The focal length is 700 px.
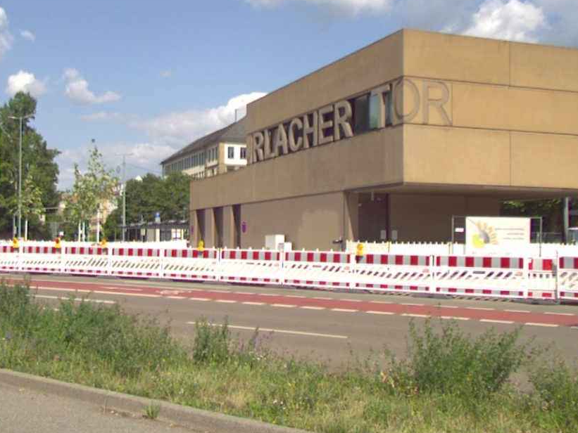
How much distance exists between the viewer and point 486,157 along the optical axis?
923 inches

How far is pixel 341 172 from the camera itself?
2553 centimetres

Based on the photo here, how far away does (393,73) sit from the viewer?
22686mm

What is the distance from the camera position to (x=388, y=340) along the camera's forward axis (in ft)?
33.8

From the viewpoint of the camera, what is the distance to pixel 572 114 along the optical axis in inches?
985

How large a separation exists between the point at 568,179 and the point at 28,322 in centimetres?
2068

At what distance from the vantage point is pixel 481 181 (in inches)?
917

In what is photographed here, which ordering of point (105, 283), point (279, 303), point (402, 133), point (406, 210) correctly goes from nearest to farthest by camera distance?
point (279, 303)
point (105, 283)
point (402, 133)
point (406, 210)

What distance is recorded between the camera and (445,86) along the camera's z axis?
75.0ft

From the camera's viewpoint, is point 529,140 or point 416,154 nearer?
point 416,154

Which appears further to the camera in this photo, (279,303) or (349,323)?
(279,303)

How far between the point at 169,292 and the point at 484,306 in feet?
24.3

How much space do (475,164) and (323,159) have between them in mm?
5726

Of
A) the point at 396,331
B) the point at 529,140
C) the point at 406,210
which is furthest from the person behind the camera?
the point at 406,210

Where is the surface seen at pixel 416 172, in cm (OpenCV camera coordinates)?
(384, -132, 2226)

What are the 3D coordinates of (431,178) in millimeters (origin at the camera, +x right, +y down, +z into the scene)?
(4313, -1125, 22492)

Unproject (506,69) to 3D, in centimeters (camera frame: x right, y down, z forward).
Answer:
(692, -461, 2382)

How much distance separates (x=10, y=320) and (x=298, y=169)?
20.9m

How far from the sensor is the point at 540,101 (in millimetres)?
24435

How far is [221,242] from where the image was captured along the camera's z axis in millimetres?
37651

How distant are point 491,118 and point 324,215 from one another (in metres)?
6.67

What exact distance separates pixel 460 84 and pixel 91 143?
17.5 meters

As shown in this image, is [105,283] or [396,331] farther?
[105,283]
